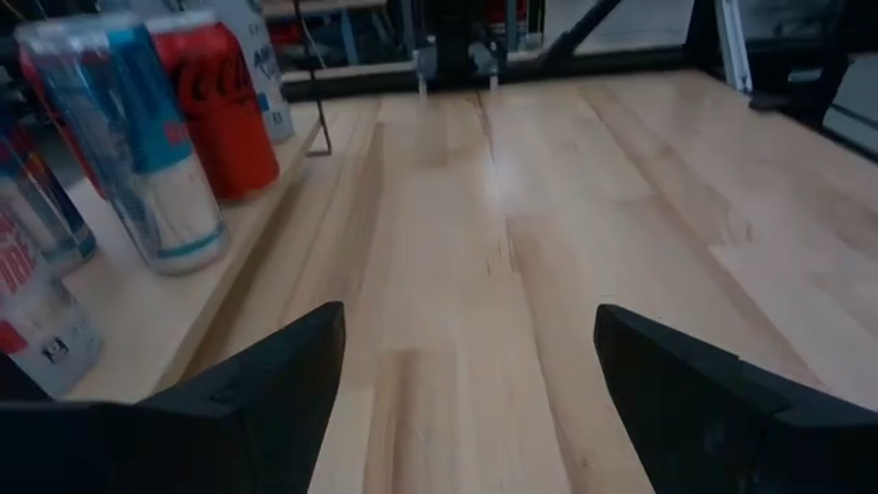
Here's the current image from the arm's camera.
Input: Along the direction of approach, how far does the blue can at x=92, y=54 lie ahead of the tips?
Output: 12.2 cm
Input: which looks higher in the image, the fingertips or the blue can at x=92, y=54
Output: the blue can at x=92, y=54
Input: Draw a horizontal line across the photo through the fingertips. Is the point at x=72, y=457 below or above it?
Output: below
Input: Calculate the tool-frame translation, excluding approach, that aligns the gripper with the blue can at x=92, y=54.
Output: 17.0 cm left / 7.2 cm up
